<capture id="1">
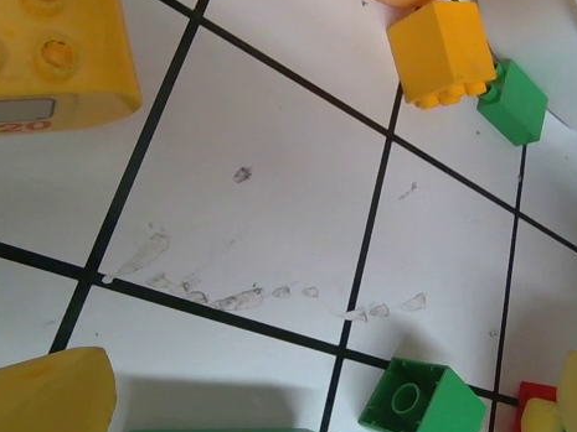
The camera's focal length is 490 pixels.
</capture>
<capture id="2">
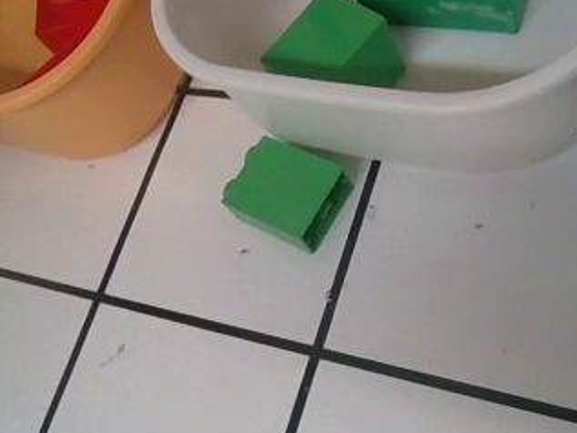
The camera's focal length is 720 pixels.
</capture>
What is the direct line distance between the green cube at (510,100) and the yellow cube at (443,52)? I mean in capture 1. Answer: 0.069 meters
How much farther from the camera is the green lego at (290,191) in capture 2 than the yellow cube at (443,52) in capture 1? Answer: 0.048 meters
